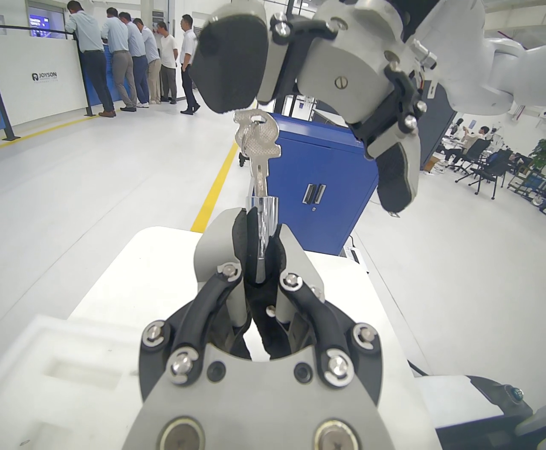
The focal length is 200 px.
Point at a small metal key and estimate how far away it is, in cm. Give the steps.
Position in the image: (257, 135)
Opposite edges: (254, 109), (263, 196)
Apparent span = √((263 − 254)² + (196 − 109)²) = 87 px
Actual span ≈ 4.8 cm
Distance = focal length × actual span ÷ apparent span = 200 × 4.8 ÷ 87 = 11.0 cm
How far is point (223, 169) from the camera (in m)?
2.439
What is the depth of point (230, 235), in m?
0.098
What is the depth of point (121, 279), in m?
0.397
